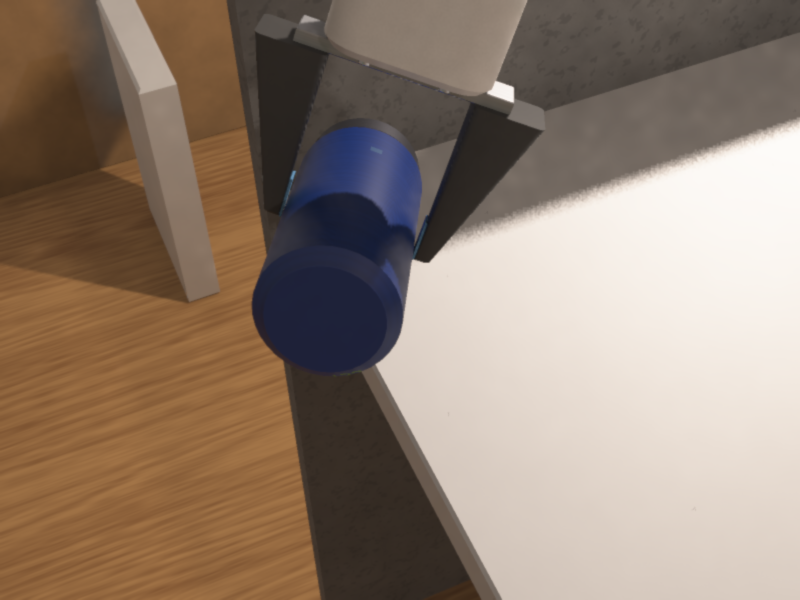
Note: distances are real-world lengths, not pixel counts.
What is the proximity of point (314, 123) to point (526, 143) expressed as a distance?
0.24m

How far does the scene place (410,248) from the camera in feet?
1.63

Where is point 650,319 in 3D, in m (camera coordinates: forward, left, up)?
(0.641, -0.141, -0.011)

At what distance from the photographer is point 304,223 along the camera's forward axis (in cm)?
46.6

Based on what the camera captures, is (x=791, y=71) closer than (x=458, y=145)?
No

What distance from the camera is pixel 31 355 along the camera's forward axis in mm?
1447

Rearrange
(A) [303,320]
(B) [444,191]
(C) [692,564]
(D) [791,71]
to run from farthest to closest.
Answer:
(D) [791,71] > (C) [692,564] > (B) [444,191] > (A) [303,320]

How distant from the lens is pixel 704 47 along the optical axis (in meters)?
0.78

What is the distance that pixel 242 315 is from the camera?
1.48m

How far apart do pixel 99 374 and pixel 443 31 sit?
107.8 cm

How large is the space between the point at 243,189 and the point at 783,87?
99.4 centimetres

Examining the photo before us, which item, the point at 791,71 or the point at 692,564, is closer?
the point at 692,564

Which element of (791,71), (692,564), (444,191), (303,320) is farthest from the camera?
(791,71)

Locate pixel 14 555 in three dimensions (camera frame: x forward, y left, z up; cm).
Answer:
(126.2, 42.7, -28.3)

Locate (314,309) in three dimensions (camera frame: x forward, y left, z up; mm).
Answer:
(452, 34, -4)

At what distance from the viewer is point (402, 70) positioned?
45.1 centimetres

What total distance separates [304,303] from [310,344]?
0.063ft

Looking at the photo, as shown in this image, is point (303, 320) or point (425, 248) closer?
point (303, 320)

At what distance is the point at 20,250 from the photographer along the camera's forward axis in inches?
61.75

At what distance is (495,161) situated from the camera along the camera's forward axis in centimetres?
48.2

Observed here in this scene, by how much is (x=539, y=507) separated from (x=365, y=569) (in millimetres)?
585

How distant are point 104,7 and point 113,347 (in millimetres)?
420

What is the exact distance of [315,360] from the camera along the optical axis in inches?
18.31
